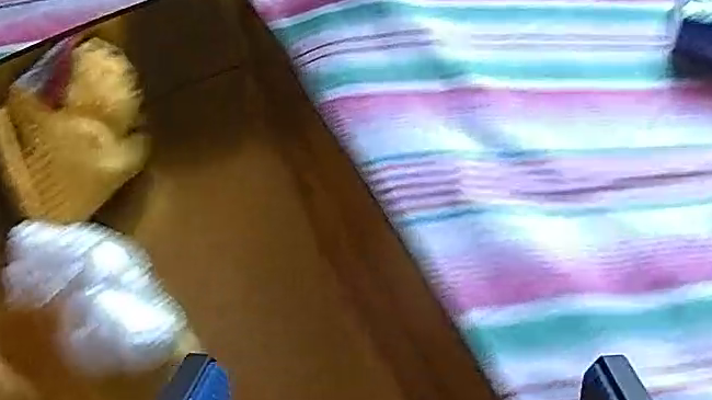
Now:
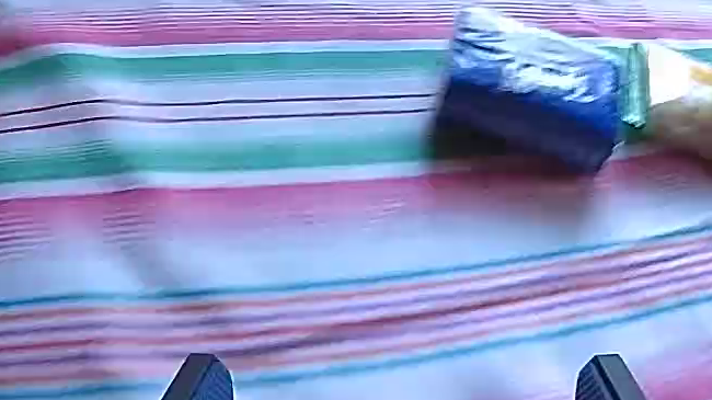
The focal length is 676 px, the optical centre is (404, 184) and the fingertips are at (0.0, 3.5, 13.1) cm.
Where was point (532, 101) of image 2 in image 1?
out of view
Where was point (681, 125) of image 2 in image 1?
out of view
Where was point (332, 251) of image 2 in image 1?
[618, 132]
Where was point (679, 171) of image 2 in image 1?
out of view
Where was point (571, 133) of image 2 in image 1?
out of view
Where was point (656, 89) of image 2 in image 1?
out of view
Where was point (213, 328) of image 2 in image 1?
[542, 175]
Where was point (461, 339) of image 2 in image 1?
out of view
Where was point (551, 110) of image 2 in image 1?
out of view
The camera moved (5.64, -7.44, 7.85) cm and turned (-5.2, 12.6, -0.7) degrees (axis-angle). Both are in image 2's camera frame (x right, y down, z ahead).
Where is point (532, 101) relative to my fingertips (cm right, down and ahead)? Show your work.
Match in image 1: out of view, so can't triangulate
Estimated depth ≈ 25.8 cm
Right of the camera = (x − centre x) × depth / focal length = (532 − 404) × 25.8 / 676 = 4.9 cm
Down from the camera = (y − centre y) × depth / focal length = (101 − 184) × 25.8 / 676 = -3.2 cm
Offset = (right, down, depth) − fingertips = (4.9, -3.2, 25.8) − (0.0, 3.5, 13.1) = (4.9, -6.7, 12.7) cm
Between the fingers? no
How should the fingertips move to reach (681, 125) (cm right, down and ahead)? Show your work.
Match in image 1: out of view, so can't triangulate
Estimated depth ≈ 28.5 cm
Right of the camera ≈ 12.5 cm
Down from the camera ≈ -2.7 cm
Offset = (right, down, depth) − fingertips = (12.5, -2.7, 28.5) − (0.0, 3.5, 13.1) = (12.5, -6.2, 15.4) cm
Between the fingers? no
